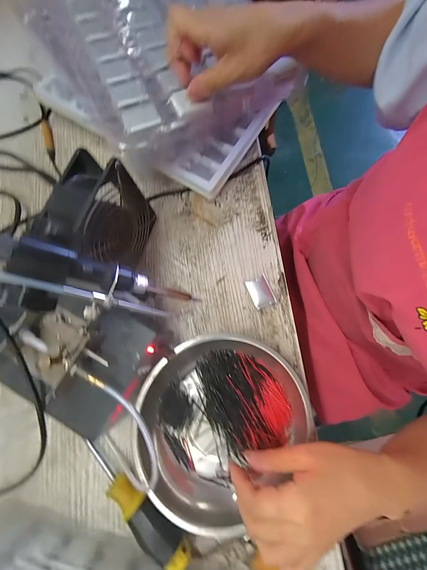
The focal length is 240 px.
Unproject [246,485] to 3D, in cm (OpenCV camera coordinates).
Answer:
(3.2, 17.7, 21.4)

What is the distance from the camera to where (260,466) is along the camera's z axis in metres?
0.226

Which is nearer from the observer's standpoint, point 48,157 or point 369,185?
point 369,185

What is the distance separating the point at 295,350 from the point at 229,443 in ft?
0.428

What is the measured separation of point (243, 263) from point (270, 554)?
278 mm

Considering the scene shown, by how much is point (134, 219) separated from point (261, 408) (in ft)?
0.882

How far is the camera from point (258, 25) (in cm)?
19.5

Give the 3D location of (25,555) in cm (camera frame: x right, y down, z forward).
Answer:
(-16.9, 24.9, 24.5)

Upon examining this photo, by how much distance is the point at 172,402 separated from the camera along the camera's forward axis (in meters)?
0.293

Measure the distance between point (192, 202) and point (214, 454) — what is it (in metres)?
0.324

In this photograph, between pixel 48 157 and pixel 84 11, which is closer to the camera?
pixel 84 11

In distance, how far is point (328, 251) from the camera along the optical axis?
366mm

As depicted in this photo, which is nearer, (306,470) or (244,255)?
(306,470)

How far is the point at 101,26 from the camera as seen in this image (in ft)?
0.963

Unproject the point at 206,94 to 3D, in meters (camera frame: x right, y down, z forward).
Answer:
(-0.004, -0.212, 0.264)

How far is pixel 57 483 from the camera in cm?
29.4

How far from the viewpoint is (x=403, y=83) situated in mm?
215

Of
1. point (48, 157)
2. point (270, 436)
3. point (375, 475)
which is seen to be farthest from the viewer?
point (48, 157)

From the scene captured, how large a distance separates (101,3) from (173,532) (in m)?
0.587

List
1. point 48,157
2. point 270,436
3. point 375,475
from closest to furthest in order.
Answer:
point 375,475
point 270,436
point 48,157

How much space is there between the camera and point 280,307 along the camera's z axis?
308 mm

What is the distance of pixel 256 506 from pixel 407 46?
1.455 ft

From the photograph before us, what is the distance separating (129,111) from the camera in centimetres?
27.0
